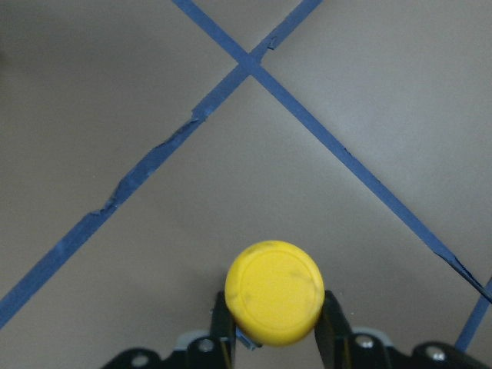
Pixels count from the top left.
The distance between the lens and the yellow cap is 150 mm.
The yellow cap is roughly 41 mm across.
